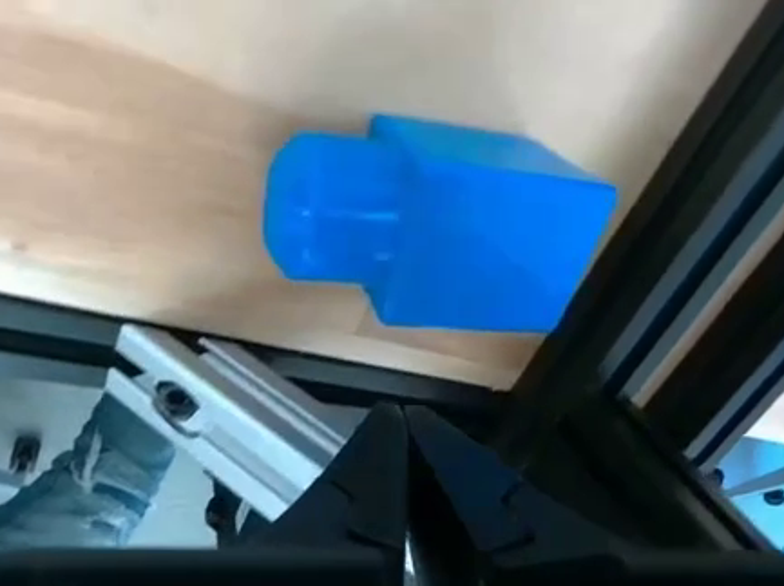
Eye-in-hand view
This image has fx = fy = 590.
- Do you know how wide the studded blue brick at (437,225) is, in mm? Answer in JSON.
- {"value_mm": 40}
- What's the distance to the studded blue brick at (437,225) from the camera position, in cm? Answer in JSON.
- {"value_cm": 10.6}
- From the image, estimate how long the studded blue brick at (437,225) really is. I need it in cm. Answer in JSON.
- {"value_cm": 6.5}
